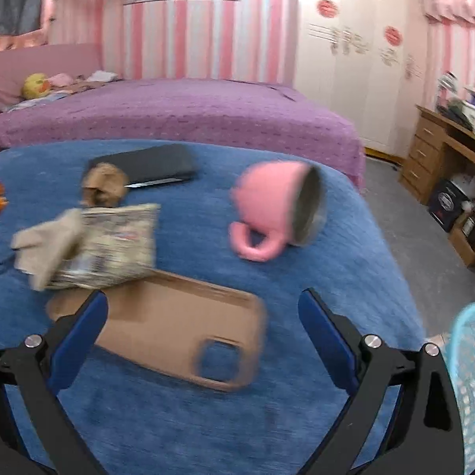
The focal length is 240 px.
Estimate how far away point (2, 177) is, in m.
0.324
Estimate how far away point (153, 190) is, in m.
0.300
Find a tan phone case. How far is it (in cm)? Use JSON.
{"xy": [170, 329], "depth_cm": 15.6}
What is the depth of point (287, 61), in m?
2.108
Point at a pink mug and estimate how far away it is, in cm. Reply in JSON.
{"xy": [276, 206], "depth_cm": 19.5}
